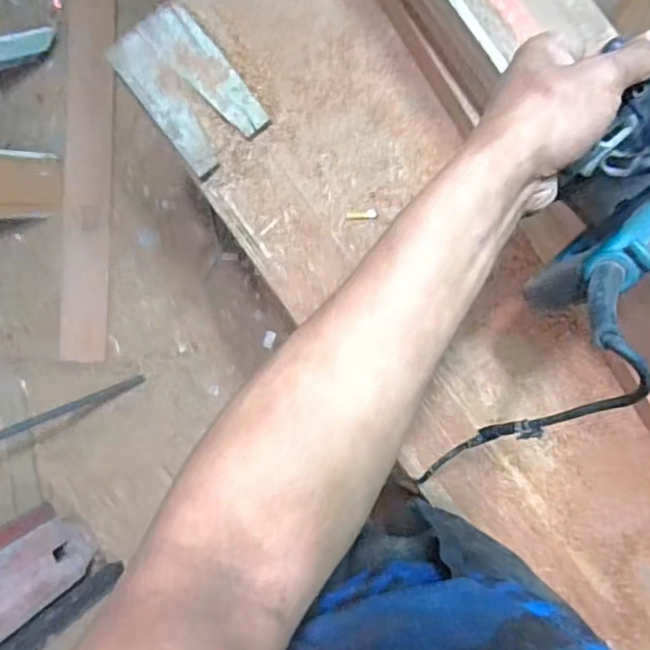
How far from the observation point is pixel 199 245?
134.0 centimetres

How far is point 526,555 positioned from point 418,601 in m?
0.33

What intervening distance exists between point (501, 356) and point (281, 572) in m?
0.52

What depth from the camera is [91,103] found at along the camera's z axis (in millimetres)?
1324

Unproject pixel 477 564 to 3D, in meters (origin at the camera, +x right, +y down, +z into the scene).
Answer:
(0.139, 0.217, 0.512)

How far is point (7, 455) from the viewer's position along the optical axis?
1.35m

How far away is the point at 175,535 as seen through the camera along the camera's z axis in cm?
24.3

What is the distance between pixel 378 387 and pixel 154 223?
1.17m

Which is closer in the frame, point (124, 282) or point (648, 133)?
point (648, 133)

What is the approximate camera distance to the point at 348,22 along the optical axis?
28.15 inches

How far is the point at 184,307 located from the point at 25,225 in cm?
42.8

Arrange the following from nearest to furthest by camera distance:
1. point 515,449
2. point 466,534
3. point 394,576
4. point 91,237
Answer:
1. point 394,576
2. point 466,534
3. point 515,449
4. point 91,237

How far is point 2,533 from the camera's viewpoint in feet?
3.91

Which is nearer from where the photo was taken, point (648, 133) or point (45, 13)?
point (648, 133)

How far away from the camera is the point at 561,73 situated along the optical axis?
0.30 m

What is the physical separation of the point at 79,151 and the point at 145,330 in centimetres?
43.7

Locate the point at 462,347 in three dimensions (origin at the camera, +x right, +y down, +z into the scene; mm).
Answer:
(167, 28, 696)

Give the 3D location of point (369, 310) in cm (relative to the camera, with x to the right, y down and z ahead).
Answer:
(2.1, -0.7, 28.0)

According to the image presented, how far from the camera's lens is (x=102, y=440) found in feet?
4.40

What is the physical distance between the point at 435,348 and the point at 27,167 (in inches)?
49.88

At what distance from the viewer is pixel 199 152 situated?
723 mm

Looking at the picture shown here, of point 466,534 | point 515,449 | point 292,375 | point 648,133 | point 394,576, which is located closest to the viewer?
point 292,375

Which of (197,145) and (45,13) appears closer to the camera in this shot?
(197,145)
